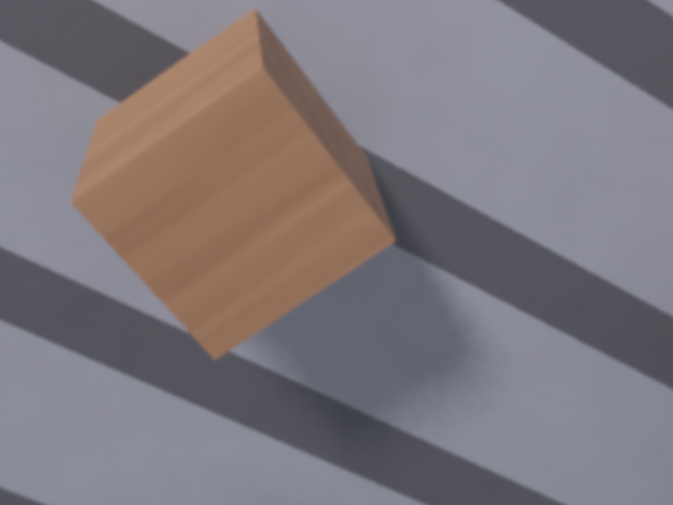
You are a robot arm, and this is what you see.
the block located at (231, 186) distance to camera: 17.2cm.
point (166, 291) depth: 18.0cm.
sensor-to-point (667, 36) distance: 21.0cm.
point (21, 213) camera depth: 21.3cm.
